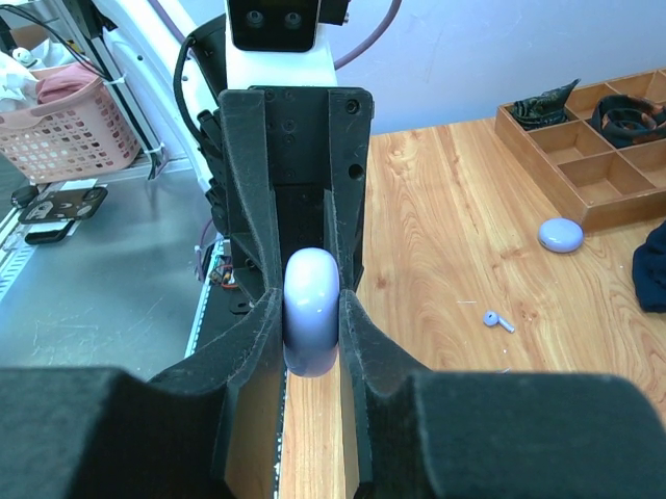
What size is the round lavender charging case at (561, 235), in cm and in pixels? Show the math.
True span ~ 4.4 cm
Endpoints: (561, 218), (561, 253)
Apparent span = 253 - 218 = 35 px
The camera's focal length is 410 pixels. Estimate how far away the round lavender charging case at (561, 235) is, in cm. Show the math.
Distance from the camera = focal length * true span / apparent span = 410 * 4.4 / 35 = 51.5 cm
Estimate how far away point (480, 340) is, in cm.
43.9
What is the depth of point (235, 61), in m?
0.206
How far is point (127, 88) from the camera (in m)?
0.697
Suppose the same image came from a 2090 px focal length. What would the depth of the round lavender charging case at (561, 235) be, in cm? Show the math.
Distance from the camera = focal length * true span / apparent span = 2090 * 4.4 / 35 = 262.7 cm
